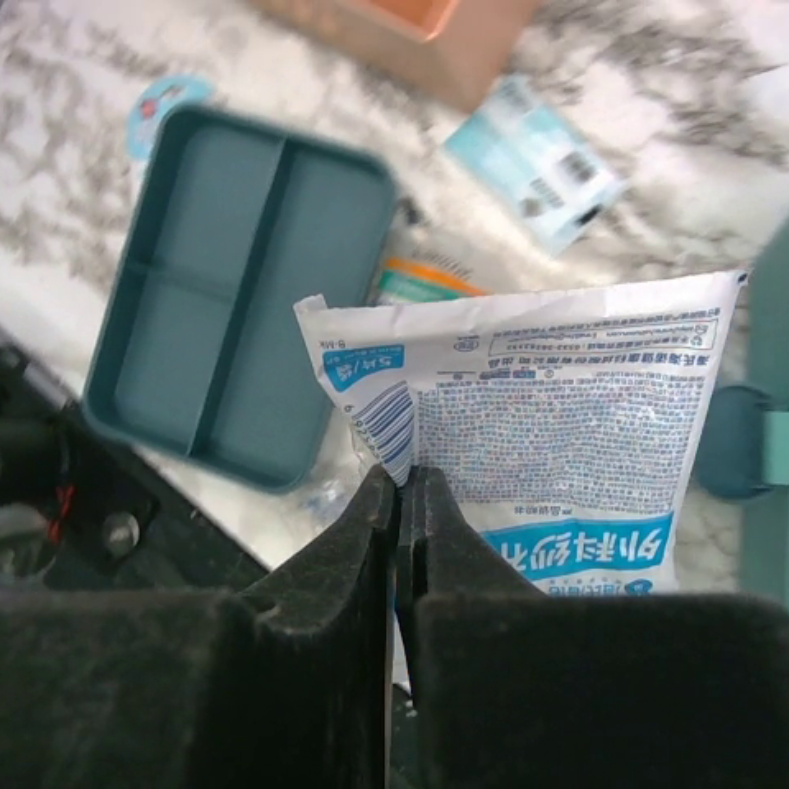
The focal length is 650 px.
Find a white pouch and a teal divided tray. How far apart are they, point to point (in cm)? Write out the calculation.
White pouch: at (558, 403), depth: about 13.9 cm
Teal divided tray: at (258, 217), depth: about 39.5 cm
Offset across the image: about 17.4 cm
Depth offset = 39.5 - 13.9 = 25.6 cm
Straight-line distance = sqrt(offset across the image^2 + depth offset^2) = sqrt(17.4^2 + 25.6^2) = 31.0 cm
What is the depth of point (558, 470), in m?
0.149
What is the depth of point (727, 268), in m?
0.354
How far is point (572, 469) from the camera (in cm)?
14.9
